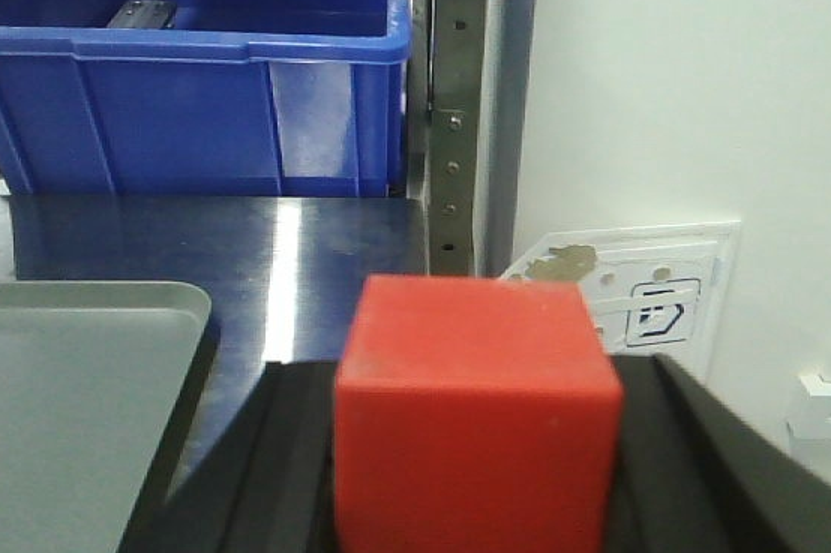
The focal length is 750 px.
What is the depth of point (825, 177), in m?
0.90
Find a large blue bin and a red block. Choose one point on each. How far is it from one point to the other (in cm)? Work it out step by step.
Large blue bin: at (270, 93), depth ≈ 57.2 cm
Red block: at (480, 393), depth ≈ 8.7 cm
Gap across the image ≈ 18.5 cm
Depth gap = 57.2 − 8.7 = 48.5 cm
Total distance = √(gap across the image² + depth gap²) = √(18.5² + 48.5²) = 51.9 cm
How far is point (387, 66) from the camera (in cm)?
56.9
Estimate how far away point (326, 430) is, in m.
0.10
